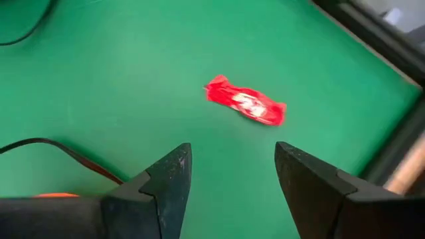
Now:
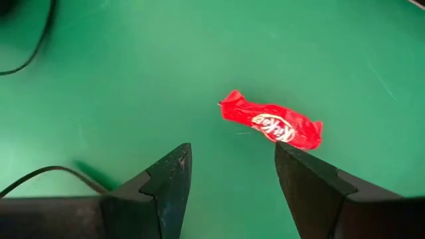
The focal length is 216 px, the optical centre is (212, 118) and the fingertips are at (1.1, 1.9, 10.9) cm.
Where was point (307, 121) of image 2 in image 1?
[274, 102]
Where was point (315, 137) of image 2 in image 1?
[281, 114]
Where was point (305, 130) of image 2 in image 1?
[273, 109]
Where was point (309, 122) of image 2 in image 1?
[276, 103]
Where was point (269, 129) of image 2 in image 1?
[246, 106]
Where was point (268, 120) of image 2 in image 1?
[245, 98]
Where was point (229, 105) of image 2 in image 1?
[215, 86]
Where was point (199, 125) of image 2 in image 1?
[187, 104]
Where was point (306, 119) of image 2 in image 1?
[273, 101]
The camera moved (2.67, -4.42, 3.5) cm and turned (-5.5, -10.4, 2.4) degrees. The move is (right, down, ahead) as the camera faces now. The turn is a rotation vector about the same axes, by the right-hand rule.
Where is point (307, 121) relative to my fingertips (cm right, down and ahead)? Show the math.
Match in image 1: (274, 102)
Lens distortion: small
Without the rotation = (274, 102) rotated by (5.5, 10.4, -2.4) degrees = (319, 75)
Parallax in y = 75 − 121 = -46 px
Pixels from centre = 75 − 118 = -43 px
Depth = (focal length × move down − pixels from centre × move ahead) ÷ parallax = (216 × (-4.42) − (-43) × 3.5) ÷ (-46) = (-954.72 − (-150.5)) ÷ (-46) = -804.22 ÷ (-46) = 17.5 cm
Right of the camera = (x − centre x) × depth ÷ focal length = (307 − 212) × 17.5 ÷ 216 = 7.7 cm
Down from the camera = (y − centre y) × depth ÷ focal length = (121 − 118) × 17.5 ÷ 216 = 0.2 cm
Offset = (right, down, depth) − fingertips = (7.7, 0.2, 17.5) − (1.1, 1.9, 10.9) = (6.6, -1.7, 6.6) cm
If I closed now, would that point be between the fingertips? no
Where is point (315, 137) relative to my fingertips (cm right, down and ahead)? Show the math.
Match in image 1: (281, 114)
Lens distortion: small
Without the rotation = (281, 114) rotated by (5.5, 10.4, -2.4) degrees = (327, 88)
Parallax in y = 88 − 137 = -49 px
Pixels from centre = 88 − 118 = -30 px
Depth = (focal length × move down − pixels from centre × move ahead) ÷ parallax = (216 × (-4.42) − (-30) × 3.5) ÷ (-49) = (-954.72 − (-105)) ÷ (-49) = -849.72 ÷ (-49) = 17.3 cm
Right of the camera = (x − centre x) × depth ÷ focal length = (315 − 212) × 17.3 ÷ 216 = 8.2 cm
Down from the camera = (y − centre y) × depth ÷ focal length = (137 − 118) × 17.3 ÷ 216 = 1.5 cm
Offset = (right, down, depth) − fingertips = (8.2, 1.5, 17.3) − (1.1, 1.9, 10.9) = (7.1, -0.4, 6.4) cm
If I closed now, would that point be between the fingertips? no
